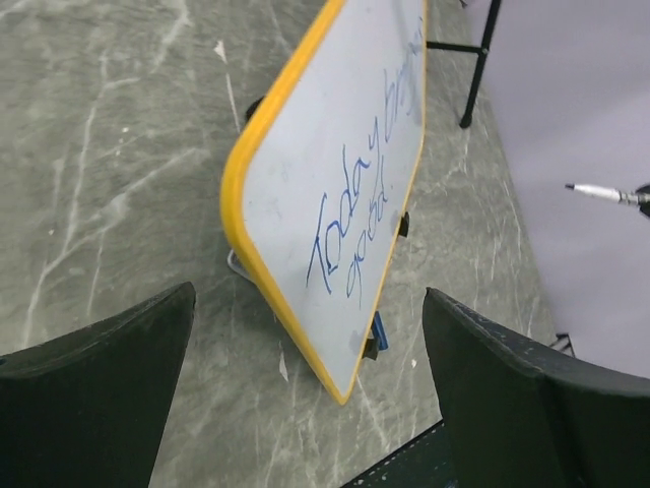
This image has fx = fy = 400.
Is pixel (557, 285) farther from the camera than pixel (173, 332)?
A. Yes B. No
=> A
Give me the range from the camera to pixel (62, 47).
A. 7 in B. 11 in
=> B
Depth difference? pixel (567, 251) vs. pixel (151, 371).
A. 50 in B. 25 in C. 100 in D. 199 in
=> B
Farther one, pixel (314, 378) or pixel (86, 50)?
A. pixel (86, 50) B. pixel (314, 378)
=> B
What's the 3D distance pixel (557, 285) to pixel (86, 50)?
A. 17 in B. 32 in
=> B
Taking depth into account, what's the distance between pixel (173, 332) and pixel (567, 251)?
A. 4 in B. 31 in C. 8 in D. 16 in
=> B
